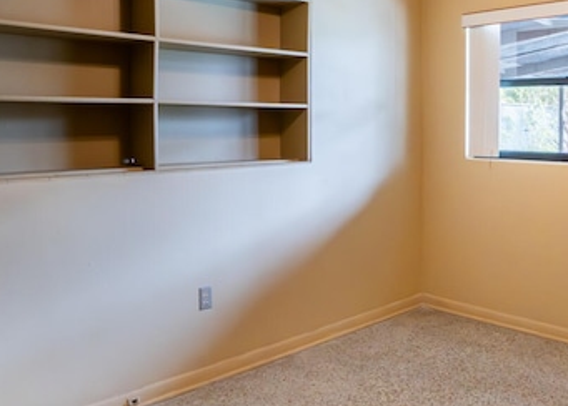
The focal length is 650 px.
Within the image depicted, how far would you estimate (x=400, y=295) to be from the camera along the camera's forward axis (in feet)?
15.1

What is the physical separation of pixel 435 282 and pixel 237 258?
5.80 ft

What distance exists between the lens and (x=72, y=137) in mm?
3187

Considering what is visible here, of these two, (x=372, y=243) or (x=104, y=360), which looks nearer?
(x=104, y=360)

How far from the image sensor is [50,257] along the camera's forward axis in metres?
2.89

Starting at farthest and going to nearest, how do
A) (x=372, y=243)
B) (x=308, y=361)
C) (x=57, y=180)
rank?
(x=372, y=243) > (x=308, y=361) > (x=57, y=180)

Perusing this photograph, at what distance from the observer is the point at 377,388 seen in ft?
10.7

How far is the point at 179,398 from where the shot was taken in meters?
3.25

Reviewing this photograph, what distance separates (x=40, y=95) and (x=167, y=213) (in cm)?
78

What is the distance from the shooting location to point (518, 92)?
4.20 m

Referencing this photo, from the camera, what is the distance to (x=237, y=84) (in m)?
3.78

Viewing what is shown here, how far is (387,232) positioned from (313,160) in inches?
34.8

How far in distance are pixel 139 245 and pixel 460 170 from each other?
7.64ft

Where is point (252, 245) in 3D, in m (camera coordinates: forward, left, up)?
(3.64, 0.17, -0.24)

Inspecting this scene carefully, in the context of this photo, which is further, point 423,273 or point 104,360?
point 423,273

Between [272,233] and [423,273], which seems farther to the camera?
[423,273]

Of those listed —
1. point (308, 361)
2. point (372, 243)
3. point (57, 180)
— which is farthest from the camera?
point (372, 243)

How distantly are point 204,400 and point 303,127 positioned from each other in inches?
65.0

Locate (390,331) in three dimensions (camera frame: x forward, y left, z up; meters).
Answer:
(4.17, -0.70, -0.84)

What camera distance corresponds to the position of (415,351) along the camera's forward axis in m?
3.78

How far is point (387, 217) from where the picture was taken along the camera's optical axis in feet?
14.6

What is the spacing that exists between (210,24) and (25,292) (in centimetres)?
171

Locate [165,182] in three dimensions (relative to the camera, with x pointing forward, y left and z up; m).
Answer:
(3.26, 0.57, 0.10)
